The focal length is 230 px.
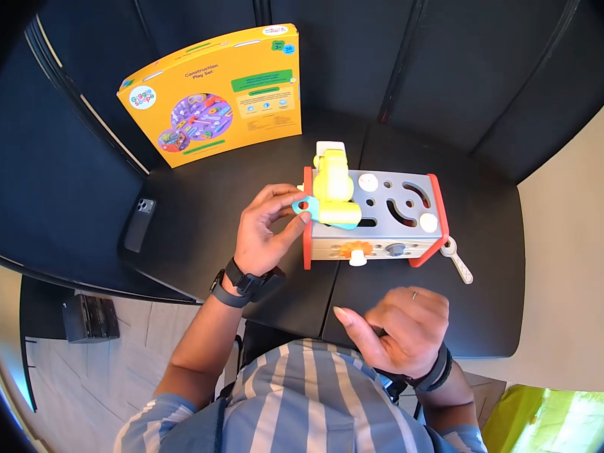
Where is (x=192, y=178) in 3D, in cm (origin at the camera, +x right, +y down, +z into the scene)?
(-29.7, -12.9, 57.2)

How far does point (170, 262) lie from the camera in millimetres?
498

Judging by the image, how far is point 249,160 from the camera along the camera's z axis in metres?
0.589

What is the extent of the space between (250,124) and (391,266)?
1.559 feet

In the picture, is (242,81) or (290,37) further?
(242,81)

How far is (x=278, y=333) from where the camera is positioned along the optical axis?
19.28 inches

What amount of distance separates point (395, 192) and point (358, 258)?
0.422ft

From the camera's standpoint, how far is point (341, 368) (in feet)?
1.112

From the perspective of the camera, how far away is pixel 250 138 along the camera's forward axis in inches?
22.60

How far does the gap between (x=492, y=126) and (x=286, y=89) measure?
27.01 inches

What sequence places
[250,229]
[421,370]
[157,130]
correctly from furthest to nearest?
[157,130] > [250,229] > [421,370]

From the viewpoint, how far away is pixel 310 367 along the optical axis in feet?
1.145

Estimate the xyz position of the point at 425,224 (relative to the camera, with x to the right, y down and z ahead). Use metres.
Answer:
(0.202, -0.004, 0.344)

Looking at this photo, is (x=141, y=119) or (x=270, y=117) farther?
(x=270, y=117)

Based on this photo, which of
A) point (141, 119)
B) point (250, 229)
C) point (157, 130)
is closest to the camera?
point (250, 229)

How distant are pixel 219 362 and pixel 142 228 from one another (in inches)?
16.01

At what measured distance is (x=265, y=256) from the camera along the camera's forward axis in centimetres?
30.9

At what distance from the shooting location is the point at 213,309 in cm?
32.0

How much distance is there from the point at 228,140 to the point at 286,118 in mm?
163

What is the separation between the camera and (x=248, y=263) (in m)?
0.312

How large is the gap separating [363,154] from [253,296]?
444 mm

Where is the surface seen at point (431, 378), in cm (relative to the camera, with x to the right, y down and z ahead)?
(14.7, 17.7, 19.6)

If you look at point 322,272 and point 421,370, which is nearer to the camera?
point 421,370
